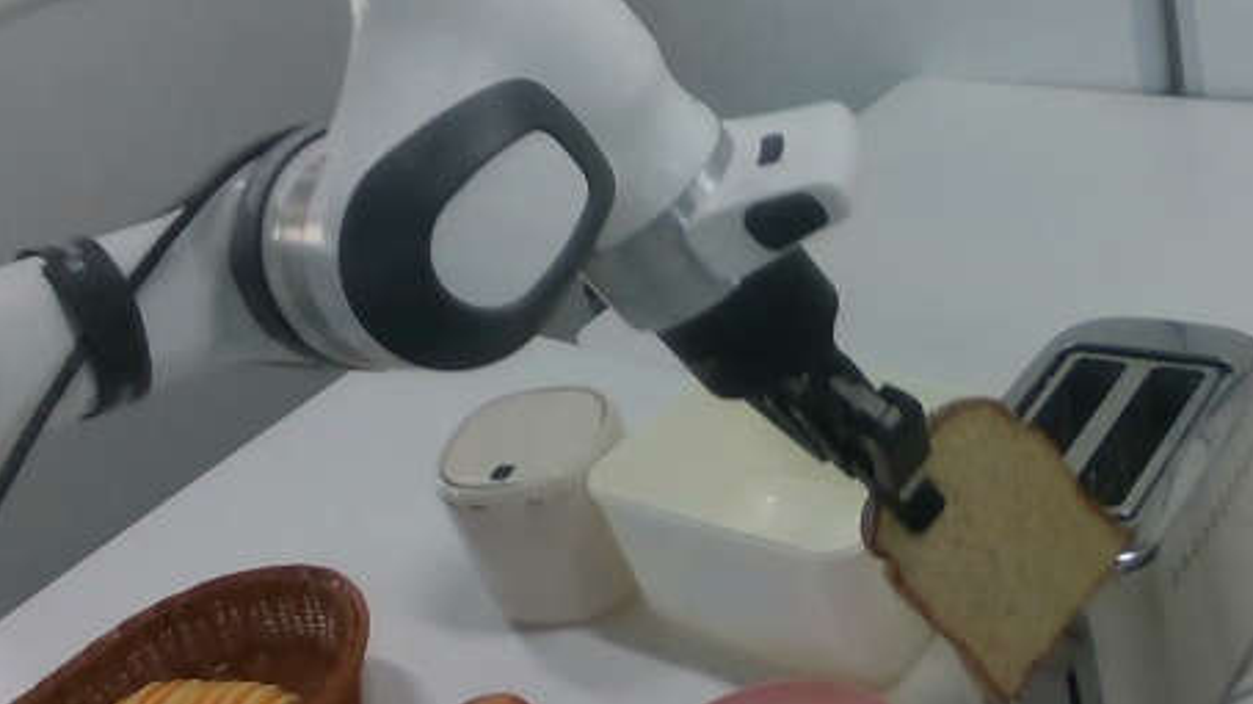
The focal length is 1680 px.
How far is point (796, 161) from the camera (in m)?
0.674
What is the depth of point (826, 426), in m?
0.760
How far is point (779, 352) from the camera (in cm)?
71.8
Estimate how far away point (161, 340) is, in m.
0.647
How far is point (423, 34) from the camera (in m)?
0.606
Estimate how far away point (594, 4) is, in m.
0.640
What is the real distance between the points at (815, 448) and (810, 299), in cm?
9.4
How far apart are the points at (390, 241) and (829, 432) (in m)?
0.242
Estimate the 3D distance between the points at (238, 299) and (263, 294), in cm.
2.4
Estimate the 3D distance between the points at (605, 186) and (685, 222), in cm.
4.3
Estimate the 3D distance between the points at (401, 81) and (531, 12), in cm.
5.5
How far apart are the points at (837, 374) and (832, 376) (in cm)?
0.4
